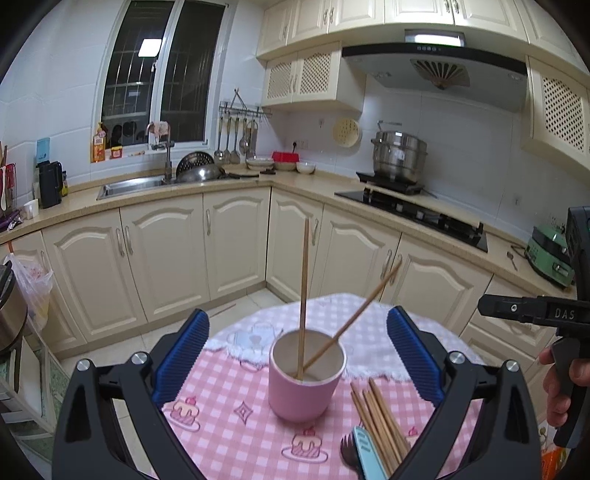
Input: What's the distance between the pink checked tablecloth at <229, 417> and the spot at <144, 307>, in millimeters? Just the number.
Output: 1086
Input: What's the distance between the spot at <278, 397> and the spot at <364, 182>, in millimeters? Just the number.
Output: 1030
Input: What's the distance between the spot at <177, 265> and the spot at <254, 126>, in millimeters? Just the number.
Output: 1253
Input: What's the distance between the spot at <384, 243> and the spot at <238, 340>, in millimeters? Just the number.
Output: 729
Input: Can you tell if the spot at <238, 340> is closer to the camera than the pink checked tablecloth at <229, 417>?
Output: No.
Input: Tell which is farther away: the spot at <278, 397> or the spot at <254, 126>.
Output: spot at <254, 126>
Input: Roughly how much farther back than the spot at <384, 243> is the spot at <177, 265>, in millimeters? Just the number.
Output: 185
